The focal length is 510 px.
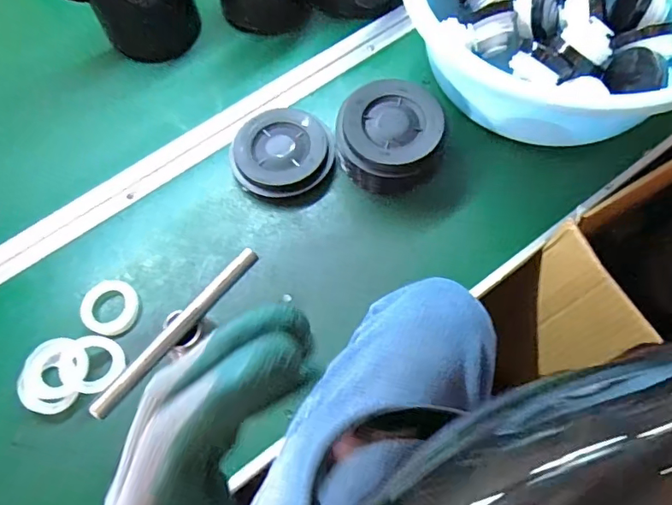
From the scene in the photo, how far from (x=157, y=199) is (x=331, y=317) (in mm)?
249

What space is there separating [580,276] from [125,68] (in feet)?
2.176

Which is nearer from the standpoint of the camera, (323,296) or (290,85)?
(323,296)

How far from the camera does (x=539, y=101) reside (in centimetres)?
56.8

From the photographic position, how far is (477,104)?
22.89 inches

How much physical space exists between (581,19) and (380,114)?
284 millimetres

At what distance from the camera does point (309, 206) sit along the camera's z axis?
0.596m

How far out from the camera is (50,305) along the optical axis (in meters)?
0.586

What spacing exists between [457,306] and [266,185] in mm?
283

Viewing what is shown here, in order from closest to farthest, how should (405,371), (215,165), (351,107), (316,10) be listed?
(405,371) → (351,107) → (215,165) → (316,10)

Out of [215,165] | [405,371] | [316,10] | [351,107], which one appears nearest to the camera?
[405,371]

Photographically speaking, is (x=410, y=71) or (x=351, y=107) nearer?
(x=351, y=107)

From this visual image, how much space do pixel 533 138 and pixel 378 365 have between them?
13.94 inches

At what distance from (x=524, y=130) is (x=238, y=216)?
1.126ft

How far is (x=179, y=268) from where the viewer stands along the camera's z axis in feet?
1.859

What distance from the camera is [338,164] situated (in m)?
0.608

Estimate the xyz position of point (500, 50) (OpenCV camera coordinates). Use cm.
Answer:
(20.5, -25.1, 63.6)

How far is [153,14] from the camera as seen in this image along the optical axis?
67.1 cm

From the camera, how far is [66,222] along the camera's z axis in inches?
23.44

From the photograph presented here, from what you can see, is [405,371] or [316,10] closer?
[405,371]

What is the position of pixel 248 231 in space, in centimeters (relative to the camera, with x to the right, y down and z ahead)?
(-10.0, -2.4, 58.4)

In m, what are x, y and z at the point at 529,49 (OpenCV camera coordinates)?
(0.226, -0.237, 0.596)

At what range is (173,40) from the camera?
0.708 metres
